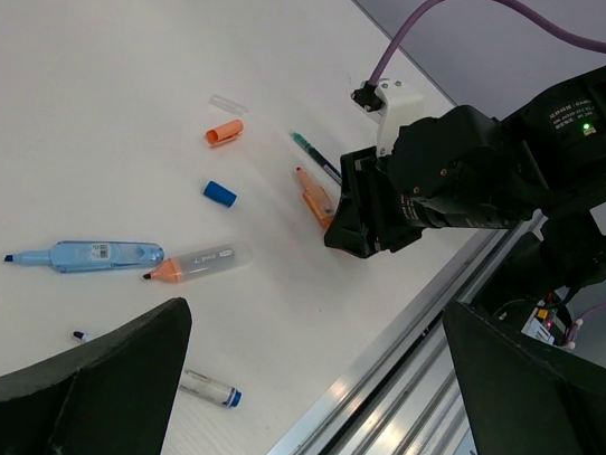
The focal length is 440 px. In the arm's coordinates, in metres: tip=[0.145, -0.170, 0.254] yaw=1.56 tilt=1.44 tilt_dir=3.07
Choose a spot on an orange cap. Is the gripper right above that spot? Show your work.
Orange cap: at (226, 132)
Where the gripper would land: (190, 428)
Error right in the picture ≈ -0.016 m (measured in the arm's xy plane; from this camera angle, the point appears right of the landing spot)
Error up in the picture ≈ 0.305 m
Picture right, in the arm's axes = (cos(yaw), sin(yaw)) = (cos(1.56), sin(1.56)) = (0.011, 1.000)
Picture up, in the arm's axes = (-sin(yaw), cos(yaw)) = (-1.000, 0.011)
Move = error right · picture right + error up · picture up = -0.016 · (0.011, 1.000) + 0.305 · (-1.000, 0.011) = (-0.305, -0.013) m
Goal = tip + move = (0.145, -0.170) + (-0.305, -0.013) = (-0.160, -0.183) m
Distance to move = √((-0.305)² + (-0.013)²) = 0.305 m
Lined up (within 0.02 m)? 0.305 ≥ 0.02, so no
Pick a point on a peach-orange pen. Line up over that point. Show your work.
Peach-orange pen: at (315, 196)
Where the gripper would land: (190, 428)
Error right in the picture ≈ 0.096 m
Error up in the picture ≈ 0.258 m
Picture right, in the arm's axes = (cos(yaw), sin(yaw)) = (cos(1.56), sin(1.56)) = (0.011, 1.000)
Picture up, in the arm's axes = (-sin(yaw), cos(yaw)) = (-1.000, 0.011)
Move = error right · picture right + error up · picture up = 0.096 · (0.011, 1.000) + 0.258 · (-1.000, 0.011) = (-0.257, 0.099) m
Goal = tip + move = (0.145, -0.170) + (-0.257, 0.099) = (-0.112, -0.071) m
Distance to move = √((-0.257)² + 0.099²) = 0.275 m
Lined up before the move (within 0.02 m)? 0.275 ≥ 0.02, so no
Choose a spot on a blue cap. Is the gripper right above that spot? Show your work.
Blue cap: at (214, 192)
Where the gripper would land: (190, 428)
Error right in the picture ≈ -0.015 m (measured in the arm's xy plane; from this camera angle, the point appears right of the landing spot)
Error up in the picture ≈ 0.224 m
Picture right, in the arm's axes = (cos(yaw), sin(yaw)) = (cos(1.56), sin(1.56)) = (0.011, 1.000)
Picture up, in the arm's axes = (-sin(yaw), cos(yaw)) = (-1.000, 0.011)
Move = error right · picture right + error up · picture up = -0.015 · (0.011, 1.000) + 0.224 · (-1.000, 0.011) = (-0.224, -0.013) m
Goal = tip + move = (0.145, -0.170) + (-0.224, -0.013) = (-0.079, -0.183) m
Distance to move = √((-0.224)² + (-0.013)²) = 0.224 m
Lined up (within 0.02 m)? 0.224 ≥ 0.02, so no
